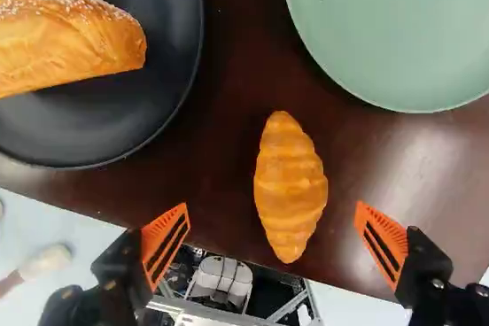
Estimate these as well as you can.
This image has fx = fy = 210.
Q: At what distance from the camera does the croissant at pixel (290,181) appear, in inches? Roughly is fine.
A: 7 inches or so.
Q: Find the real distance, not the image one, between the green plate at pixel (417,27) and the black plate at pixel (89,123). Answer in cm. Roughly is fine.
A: That's roughly 32 centimeters.
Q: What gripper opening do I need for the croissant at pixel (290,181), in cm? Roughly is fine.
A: Something like 6 centimeters.
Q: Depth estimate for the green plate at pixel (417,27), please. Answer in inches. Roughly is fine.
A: The green plate at pixel (417,27) sits about 8 inches away.
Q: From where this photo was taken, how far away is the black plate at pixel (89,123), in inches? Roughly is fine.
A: Approximately 8 inches.
